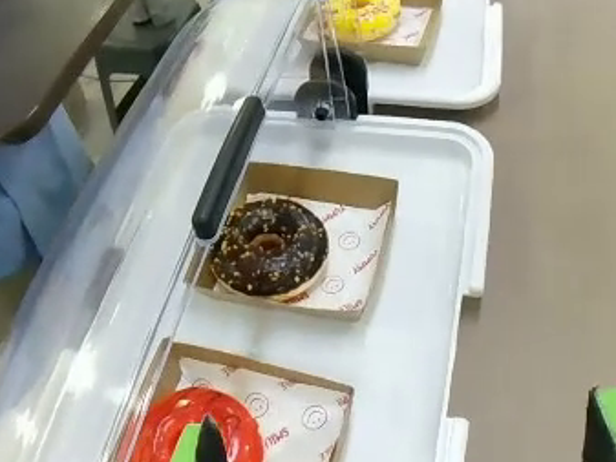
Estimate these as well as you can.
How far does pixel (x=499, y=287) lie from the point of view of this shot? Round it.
About 52 cm.
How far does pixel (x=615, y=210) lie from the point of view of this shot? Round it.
About 57 cm.
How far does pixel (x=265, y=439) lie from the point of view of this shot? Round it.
About 43 cm.
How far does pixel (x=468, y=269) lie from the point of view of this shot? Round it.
About 51 cm.
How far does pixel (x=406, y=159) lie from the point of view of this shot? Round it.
About 60 cm.
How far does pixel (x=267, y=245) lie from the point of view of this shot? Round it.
About 53 cm.
